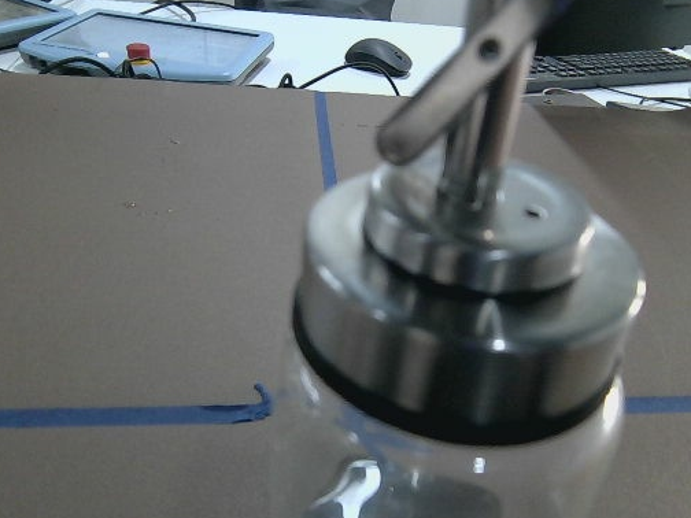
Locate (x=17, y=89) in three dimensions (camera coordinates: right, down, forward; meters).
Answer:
(-0.275, -0.142, 0.544)

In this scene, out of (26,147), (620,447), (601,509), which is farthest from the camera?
(26,147)

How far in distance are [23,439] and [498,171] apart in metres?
0.230

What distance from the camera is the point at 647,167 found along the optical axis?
0.536m

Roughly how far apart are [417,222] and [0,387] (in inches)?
9.43

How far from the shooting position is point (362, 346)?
11.8 cm

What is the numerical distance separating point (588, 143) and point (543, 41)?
0.141 meters

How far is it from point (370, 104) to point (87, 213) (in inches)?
11.47

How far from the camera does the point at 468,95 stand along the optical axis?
0.309 feet

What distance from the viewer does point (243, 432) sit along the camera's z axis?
0.269m

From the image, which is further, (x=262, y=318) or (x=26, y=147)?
(x=26, y=147)

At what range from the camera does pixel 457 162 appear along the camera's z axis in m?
0.111

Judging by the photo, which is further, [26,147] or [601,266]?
[26,147]

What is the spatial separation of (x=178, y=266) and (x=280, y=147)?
173 millimetres

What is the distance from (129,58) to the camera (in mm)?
820

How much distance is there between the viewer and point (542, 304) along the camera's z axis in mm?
120

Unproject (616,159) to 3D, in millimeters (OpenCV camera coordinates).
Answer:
(235, -86, 544)

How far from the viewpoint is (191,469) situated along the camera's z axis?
0.252m

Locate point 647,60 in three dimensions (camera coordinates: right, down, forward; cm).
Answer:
(53.0, -34.7, 110.0)

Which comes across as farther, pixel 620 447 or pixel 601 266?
pixel 620 447

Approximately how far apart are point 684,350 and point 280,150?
315 mm

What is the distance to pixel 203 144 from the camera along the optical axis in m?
0.492

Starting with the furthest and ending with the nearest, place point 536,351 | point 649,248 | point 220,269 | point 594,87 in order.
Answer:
1. point 594,87
2. point 649,248
3. point 220,269
4. point 536,351
